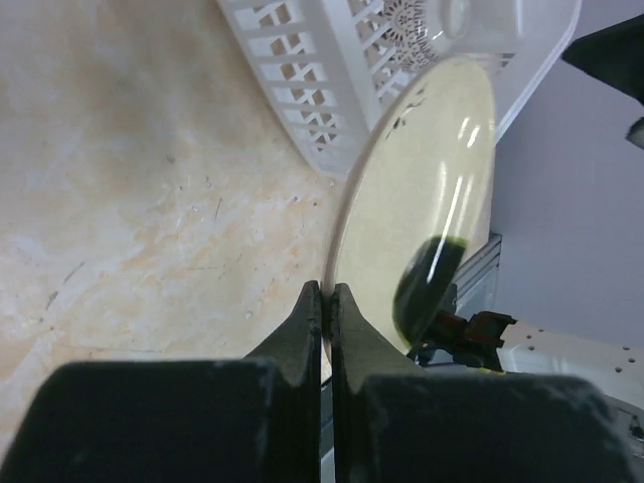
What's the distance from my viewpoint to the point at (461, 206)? 8.6 inches.
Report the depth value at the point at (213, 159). 13.1 inches.
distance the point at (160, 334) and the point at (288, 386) 13.1 inches.
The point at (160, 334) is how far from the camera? 13.4 inches.
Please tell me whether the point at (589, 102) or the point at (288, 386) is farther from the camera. The point at (589, 102).
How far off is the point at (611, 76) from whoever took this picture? 9.8 inches.
